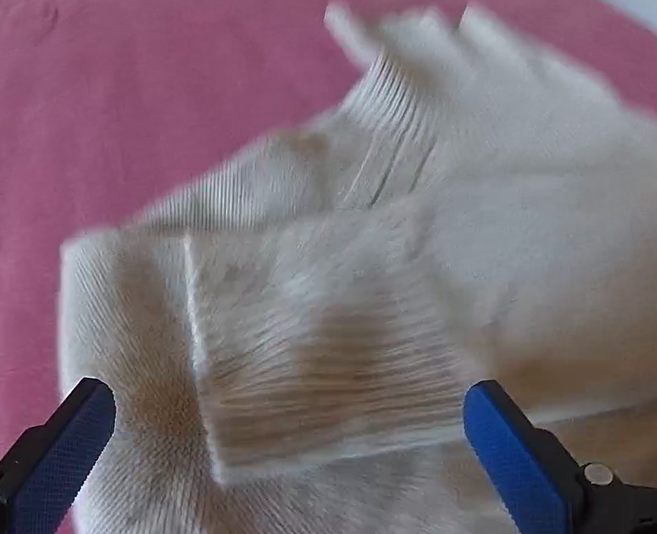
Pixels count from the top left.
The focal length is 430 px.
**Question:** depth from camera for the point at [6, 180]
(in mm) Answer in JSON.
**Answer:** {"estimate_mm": 233}

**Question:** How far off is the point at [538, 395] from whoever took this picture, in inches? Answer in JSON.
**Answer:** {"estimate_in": 5.6}

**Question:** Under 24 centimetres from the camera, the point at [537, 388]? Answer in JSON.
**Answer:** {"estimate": true}

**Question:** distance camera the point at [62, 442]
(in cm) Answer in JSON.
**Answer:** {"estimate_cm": 7.4}

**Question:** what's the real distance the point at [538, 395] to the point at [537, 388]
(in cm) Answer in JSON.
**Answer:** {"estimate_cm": 0.3}

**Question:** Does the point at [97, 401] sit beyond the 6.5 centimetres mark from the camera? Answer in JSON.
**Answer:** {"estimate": true}

